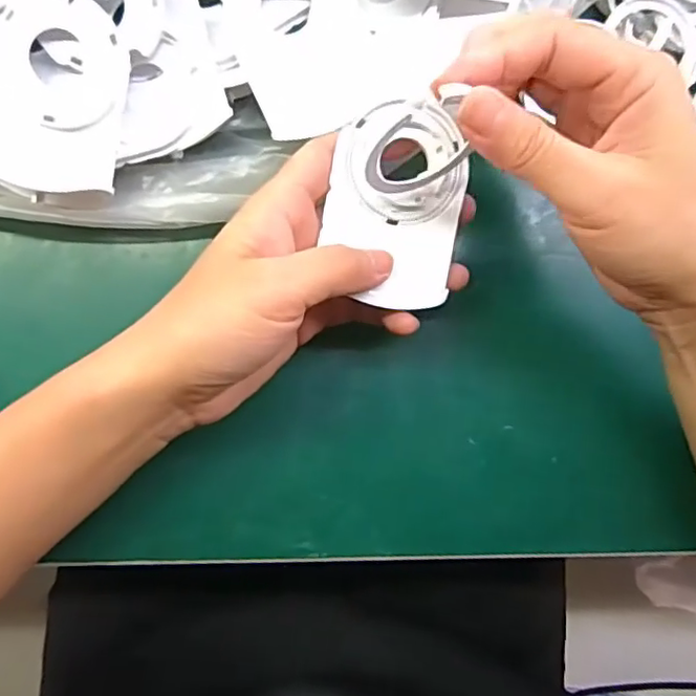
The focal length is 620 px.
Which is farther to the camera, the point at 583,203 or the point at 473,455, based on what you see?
the point at 473,455

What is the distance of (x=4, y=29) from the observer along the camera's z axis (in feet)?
0.84

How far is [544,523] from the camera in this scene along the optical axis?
31.2 cm

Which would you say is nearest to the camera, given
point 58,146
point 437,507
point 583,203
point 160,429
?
point 583,203

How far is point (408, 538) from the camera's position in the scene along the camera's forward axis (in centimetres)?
30.2

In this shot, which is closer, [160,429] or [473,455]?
[160,429]

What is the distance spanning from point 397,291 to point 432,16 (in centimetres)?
13.1

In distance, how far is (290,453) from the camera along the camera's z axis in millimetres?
293

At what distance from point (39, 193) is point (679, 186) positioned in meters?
0.25

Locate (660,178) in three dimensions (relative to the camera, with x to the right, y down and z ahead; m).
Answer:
(0.102, -0.055, 0.204)

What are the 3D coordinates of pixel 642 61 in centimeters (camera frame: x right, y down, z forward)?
(9.9, -9.6, 20.9)

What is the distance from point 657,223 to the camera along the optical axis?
0.683 ft

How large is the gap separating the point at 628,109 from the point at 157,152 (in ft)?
0.62

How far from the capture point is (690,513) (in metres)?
0.31

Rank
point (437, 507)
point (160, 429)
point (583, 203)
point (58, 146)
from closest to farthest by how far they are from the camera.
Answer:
point (583, 203)
point (160, 429)
point (58, 146)
point (437, 507)

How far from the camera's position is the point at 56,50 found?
10.42 inches

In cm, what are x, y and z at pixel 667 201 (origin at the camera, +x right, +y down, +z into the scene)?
(10.5, -4.8, 20.6)

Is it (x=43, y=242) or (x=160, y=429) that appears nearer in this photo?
(x=160, y=429)

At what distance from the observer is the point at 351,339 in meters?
0.31

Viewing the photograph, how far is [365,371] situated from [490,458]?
0.07 meters

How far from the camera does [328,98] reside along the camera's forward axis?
28.4cm

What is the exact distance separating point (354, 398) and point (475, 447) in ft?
0.21

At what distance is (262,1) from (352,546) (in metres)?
0.25
